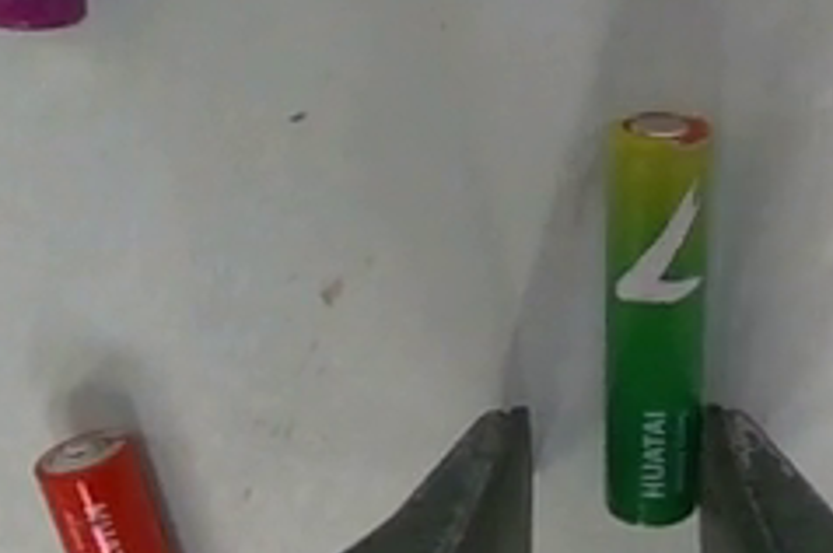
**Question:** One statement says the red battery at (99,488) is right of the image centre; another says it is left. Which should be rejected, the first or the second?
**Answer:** The first

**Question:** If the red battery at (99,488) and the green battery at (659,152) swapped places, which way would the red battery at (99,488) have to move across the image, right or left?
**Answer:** Right

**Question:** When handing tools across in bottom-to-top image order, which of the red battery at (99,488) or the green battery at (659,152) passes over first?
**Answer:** The red battery

